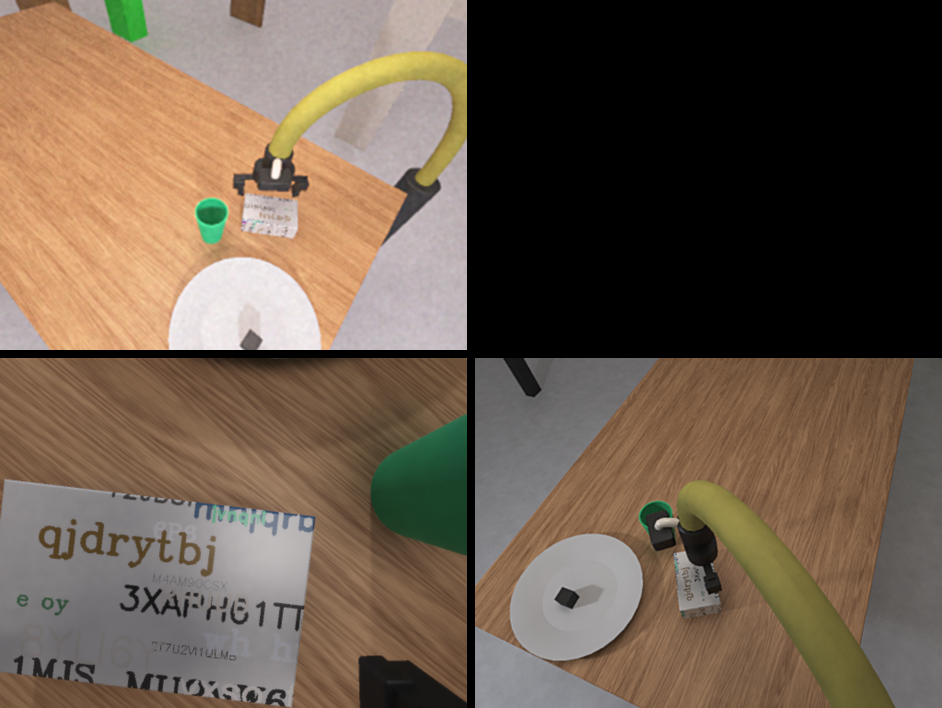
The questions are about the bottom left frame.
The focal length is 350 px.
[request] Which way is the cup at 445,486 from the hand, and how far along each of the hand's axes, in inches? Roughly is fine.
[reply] My fingers reach the cup at 445,486 once I move 3 inches right, 2 inches up and 1 inch forward.
